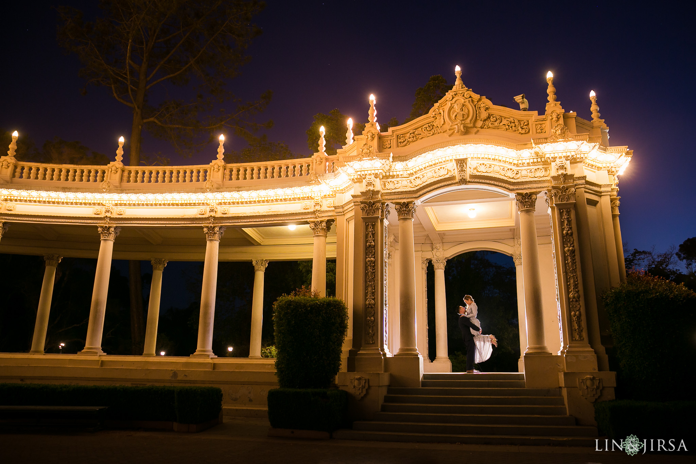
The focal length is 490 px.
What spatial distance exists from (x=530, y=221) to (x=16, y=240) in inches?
835

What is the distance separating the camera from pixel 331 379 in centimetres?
1199

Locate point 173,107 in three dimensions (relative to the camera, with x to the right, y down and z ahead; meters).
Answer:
(-9.77, -6.97, 27.50)

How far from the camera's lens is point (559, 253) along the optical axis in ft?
42.1

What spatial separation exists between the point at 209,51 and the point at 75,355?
17703 millimetres

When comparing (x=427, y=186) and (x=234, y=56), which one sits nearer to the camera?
(x=427, y=186)

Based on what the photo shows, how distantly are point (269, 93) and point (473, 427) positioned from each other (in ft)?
75.8

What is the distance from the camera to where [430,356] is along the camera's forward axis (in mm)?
33188

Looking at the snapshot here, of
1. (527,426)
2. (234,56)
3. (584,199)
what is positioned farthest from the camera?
(234,56)

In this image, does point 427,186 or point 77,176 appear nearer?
point 427,186

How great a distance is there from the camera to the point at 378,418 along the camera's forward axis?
1156cm

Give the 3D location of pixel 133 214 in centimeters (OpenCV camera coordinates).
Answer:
(-793, -65, 1822)

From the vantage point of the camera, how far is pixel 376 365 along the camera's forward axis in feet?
42.6

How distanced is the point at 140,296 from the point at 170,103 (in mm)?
11156

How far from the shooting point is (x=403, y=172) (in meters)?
14.5

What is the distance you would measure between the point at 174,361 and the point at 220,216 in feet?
17.0

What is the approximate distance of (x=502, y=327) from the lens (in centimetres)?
3347

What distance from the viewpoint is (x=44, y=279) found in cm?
2106

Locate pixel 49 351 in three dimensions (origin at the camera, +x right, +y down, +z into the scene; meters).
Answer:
(-19.50, 7.84, 32.16)

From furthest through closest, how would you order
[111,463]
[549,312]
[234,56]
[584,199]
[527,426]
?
1. [234,56]
2. [549,312]
3. [584,199]
4. [527,426]
5. [111,463]

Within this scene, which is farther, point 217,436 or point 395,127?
point 395,127

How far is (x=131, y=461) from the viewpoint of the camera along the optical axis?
7.91m

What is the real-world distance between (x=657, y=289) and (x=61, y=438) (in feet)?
42.2
